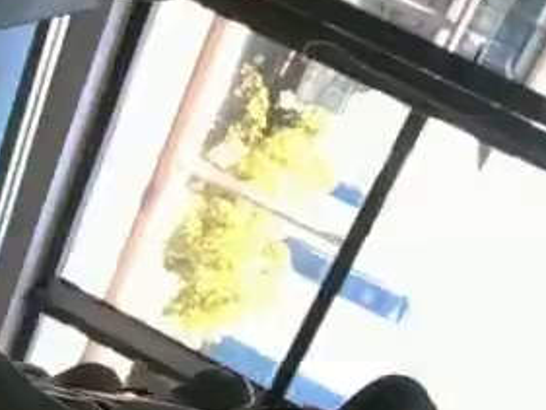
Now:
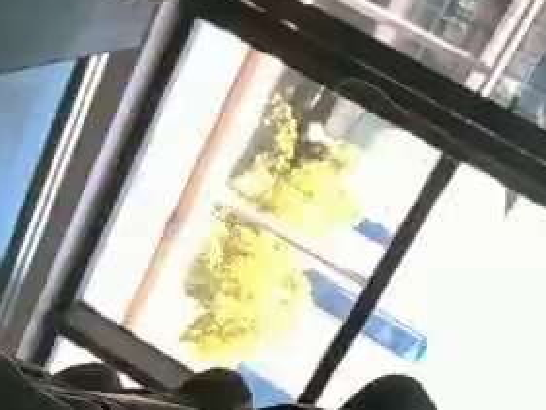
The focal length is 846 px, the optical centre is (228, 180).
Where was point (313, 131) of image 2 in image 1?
[285, 98]
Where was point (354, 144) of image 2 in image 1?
[326, 109]
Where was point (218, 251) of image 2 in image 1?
[196, 224]
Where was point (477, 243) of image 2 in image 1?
[451, 197]
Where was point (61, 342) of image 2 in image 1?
[44, 320]
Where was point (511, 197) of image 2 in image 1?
[484, 150]
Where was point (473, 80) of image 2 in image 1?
[440, 37]
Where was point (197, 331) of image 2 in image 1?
[180, 304]
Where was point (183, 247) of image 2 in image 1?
[160, 221]
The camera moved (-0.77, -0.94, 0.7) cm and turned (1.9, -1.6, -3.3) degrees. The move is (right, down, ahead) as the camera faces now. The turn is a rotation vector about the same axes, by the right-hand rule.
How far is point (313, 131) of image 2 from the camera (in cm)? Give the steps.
In image 1: (285, 98)
Lens distortion: small
With the camera's turn undone = (285, 98) rotated by (-1.9, 1.6, 3.3) degrees = (312, 130)
Disparity in x = 312 − 313 = -1 px, too small to triangulate
Depth by eye ≈ 261.2 cm
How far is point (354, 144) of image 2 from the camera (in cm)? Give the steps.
In image 1: (326, 109)
Lens distortion: small
With the camera's turn undone = (326, 109) rotated by (-1.9, 1.6, 3.3) degrees = (353, 143)
Disparity in x = 353 − 354 = -1 px, too small to triangulate
Depth by eye ≈ 258.1 cm
